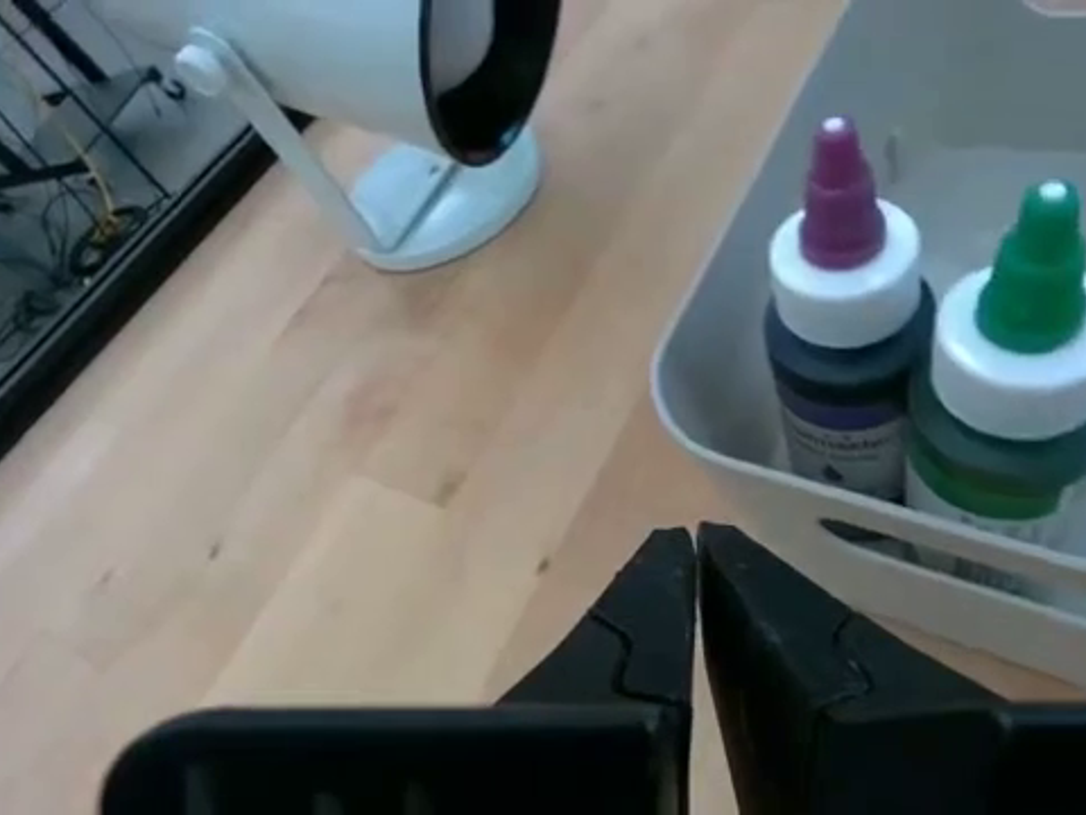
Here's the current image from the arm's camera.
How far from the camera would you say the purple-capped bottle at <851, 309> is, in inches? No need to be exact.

5 inches

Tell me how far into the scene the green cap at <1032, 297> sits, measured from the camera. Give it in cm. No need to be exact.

11 centimeters

